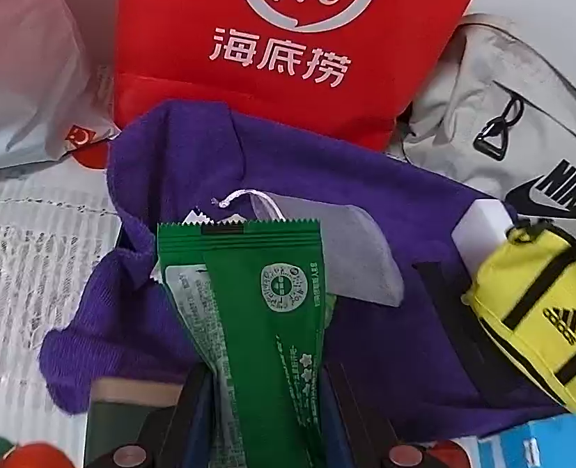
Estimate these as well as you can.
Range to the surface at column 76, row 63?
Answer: 0.258 metres
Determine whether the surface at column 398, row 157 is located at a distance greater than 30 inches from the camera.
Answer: no
